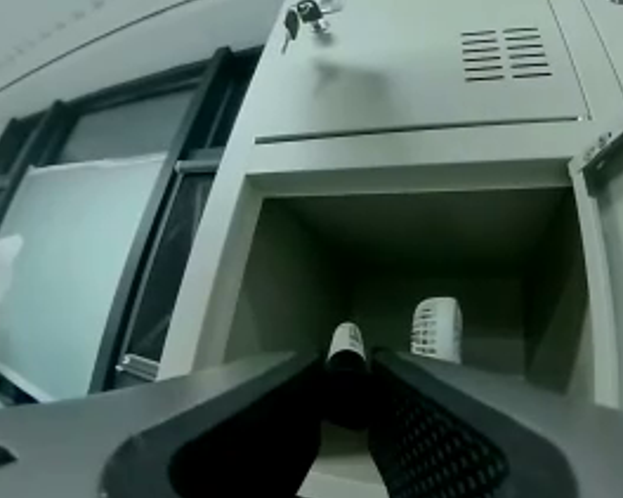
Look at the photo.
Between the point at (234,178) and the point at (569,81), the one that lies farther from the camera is the point at (234,178).
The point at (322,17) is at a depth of 300 millimeters.
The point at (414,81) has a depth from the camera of 243 millimeters.
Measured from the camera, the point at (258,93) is 308 millimeters away.
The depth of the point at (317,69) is 286 millimeters.
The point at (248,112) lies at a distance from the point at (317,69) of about 73 millimeters.
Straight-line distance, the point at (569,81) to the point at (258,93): 262 millimeters.
